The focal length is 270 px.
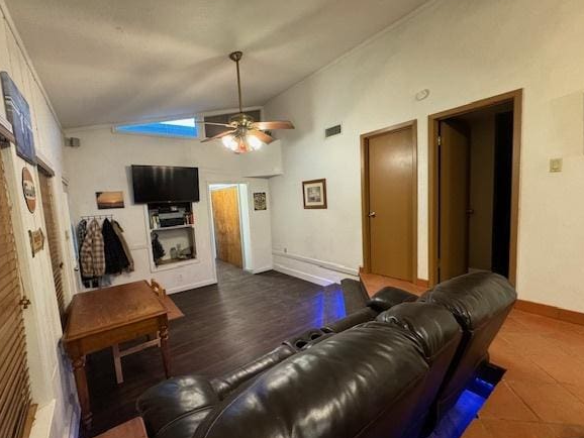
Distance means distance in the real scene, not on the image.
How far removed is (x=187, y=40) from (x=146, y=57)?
0.38 meters

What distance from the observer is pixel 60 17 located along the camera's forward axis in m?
1.62

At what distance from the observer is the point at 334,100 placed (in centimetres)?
385

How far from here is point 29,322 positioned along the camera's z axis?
4.24 ft

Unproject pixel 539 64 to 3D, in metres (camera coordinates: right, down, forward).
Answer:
(1.90, -1.19, 2.13)

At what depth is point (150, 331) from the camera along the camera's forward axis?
198 cm

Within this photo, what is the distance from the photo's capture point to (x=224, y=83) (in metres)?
3.48

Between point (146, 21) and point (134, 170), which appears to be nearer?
point (146, 21)

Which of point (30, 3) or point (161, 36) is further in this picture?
point (161, 36)

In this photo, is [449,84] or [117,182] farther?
[117,182]

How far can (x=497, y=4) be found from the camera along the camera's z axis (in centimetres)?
230

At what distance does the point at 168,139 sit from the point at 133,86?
1931mm

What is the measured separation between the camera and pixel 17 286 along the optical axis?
1.24 metres

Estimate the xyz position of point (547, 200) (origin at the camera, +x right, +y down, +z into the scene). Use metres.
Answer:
(2.03, -0.15, 2.17)

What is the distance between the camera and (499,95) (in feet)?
7.68

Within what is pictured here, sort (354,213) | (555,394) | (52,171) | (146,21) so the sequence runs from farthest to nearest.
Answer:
(354,213) → (52,171) → (146,21) → (555,394)

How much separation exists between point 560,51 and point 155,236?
531 cm

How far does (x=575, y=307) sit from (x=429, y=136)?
73.6 inches

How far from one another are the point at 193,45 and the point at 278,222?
3540mm

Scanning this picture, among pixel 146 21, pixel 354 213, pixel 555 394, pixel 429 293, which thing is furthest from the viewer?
pixel 354 213

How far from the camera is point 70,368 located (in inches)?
78.1

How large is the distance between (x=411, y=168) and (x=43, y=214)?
3386mm

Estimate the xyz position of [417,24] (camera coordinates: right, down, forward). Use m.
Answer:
(1.29, -2.00, 2.84)
